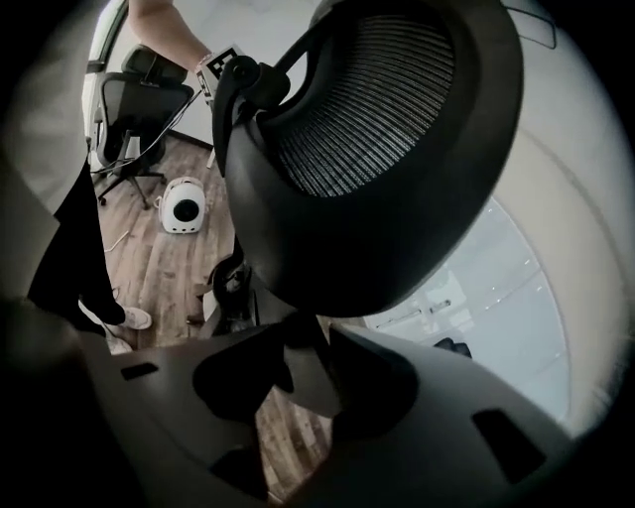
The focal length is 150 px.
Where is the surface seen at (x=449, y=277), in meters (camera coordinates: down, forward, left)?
(0.296, 1.420, -1.597)

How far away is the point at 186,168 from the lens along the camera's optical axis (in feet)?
4.277

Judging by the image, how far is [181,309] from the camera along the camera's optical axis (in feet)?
2.424

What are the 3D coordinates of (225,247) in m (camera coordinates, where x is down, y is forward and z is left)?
(-0.044, 1.222, 0.802)

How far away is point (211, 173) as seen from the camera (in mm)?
1575

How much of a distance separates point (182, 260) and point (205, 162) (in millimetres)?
1559

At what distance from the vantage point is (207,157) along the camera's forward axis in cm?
167.5

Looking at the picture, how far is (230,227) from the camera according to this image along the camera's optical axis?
1.377 metres

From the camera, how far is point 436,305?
146.8 centimetres

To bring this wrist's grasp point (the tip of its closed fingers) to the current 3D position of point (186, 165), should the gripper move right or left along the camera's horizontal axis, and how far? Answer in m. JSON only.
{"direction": "left", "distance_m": 1.565}

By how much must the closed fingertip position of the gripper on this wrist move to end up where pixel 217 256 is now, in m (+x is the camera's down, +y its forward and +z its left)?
(-0.019, 1.017, 0.810)

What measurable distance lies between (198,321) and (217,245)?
659 millimetres

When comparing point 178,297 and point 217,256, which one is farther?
point 217,256

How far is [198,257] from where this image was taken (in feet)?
3.279

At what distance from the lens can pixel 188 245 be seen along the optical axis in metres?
0.979

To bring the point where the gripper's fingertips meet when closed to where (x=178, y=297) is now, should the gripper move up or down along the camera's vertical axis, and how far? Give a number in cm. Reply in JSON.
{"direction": "down", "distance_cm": 24.2}

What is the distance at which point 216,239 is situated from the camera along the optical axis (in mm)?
1196

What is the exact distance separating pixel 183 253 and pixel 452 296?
8.832 feet

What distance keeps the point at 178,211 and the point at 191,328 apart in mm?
786

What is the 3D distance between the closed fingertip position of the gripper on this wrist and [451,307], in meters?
2.095

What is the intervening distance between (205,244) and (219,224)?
0.933 ft

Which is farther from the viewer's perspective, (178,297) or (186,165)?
(186,165)

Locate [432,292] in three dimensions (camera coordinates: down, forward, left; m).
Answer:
(0.487, 1.533, -1.424)

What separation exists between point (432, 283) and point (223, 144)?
2.170 metres
